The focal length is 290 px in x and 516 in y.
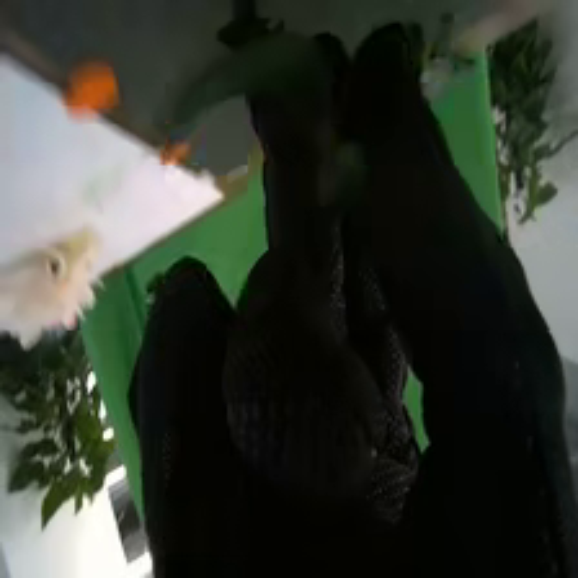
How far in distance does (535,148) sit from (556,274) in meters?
0.70

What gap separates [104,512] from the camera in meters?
3.20

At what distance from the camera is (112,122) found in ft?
0.41

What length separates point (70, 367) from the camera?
2.73 meters

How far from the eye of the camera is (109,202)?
201 millimetres

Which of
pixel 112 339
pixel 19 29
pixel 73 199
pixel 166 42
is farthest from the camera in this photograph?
pixel 112 339

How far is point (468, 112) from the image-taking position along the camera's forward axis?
49.40 inches

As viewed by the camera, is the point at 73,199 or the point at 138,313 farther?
the point at 138,313

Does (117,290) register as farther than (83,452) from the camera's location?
No

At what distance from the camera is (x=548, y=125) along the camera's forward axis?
232.6 centimetres

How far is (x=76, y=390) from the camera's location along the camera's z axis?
2.74 metres

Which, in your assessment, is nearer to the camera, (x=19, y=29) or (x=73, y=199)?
(x=19, y=29)

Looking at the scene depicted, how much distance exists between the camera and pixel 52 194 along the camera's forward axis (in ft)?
0.51

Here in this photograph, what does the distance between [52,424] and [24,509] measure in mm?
417

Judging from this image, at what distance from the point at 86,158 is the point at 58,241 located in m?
0.09

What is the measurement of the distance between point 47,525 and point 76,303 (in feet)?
11.13

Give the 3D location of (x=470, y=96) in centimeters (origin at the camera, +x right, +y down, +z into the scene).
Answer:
(77.5, -46.2, 124.8)

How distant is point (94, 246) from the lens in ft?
0.75

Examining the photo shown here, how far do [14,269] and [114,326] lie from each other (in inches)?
52.81

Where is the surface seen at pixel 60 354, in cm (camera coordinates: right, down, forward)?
(-214.7, 35.5, 268.3)

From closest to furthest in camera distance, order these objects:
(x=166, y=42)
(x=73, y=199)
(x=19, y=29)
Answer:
1. (x=19, y=29)
2. (x=166, y=42)
3. (x=73, y=199)

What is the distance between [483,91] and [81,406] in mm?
3395

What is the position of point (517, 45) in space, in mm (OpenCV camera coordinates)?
(1803, -1087, 2306)
